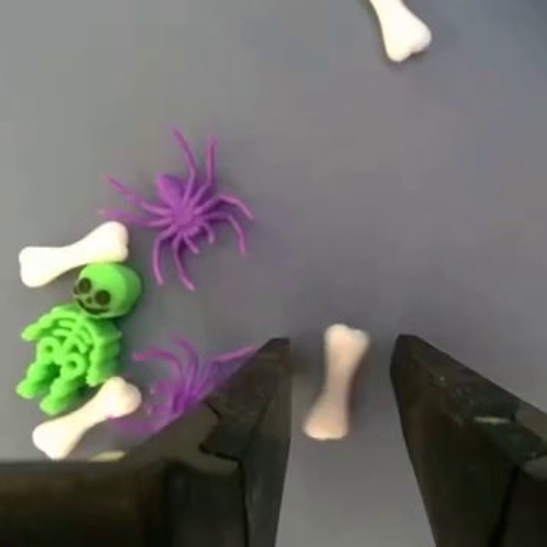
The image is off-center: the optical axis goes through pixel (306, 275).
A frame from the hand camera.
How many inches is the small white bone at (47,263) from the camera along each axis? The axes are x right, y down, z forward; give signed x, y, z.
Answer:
(-2.3, -0.1, 4.4)
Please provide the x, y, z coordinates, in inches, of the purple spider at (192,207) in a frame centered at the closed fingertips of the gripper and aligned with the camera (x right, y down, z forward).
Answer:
(-1.4, -1.3, 0.0)
